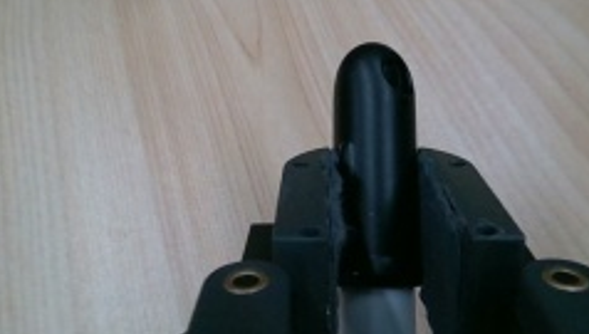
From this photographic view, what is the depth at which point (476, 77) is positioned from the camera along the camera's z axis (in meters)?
0.17

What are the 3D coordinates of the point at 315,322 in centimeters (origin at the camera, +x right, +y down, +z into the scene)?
(0.3, 2.2, 7.5)

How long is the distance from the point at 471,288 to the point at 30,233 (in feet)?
0.42

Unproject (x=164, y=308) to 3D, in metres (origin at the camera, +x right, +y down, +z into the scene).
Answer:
(-0.033, 0.036, 0.142)

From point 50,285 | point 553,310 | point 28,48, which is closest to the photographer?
point 553,310

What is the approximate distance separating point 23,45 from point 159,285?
104 millimetres

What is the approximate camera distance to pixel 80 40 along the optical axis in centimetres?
19.1

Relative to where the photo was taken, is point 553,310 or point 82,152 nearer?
point 553,310

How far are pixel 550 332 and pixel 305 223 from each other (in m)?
0.03

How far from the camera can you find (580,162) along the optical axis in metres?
0.16

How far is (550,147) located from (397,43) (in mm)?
61

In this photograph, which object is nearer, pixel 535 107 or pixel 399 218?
pixel 399 218

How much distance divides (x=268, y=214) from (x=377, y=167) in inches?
2.50

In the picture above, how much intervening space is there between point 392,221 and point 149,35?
0.429 ft

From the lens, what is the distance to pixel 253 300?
0.217 feet

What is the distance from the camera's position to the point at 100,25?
0.19 metres

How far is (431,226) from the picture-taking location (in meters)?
0.09

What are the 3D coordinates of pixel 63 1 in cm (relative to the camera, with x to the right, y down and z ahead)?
(-8.4, -6.1, 20.1)

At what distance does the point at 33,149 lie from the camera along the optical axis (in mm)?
169

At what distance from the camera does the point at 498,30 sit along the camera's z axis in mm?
185

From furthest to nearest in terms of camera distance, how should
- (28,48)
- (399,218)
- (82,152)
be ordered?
(28,48) → (82,152) → (399,218)

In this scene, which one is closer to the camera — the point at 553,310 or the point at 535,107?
the point at 553,310

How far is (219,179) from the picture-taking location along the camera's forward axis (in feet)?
0.53
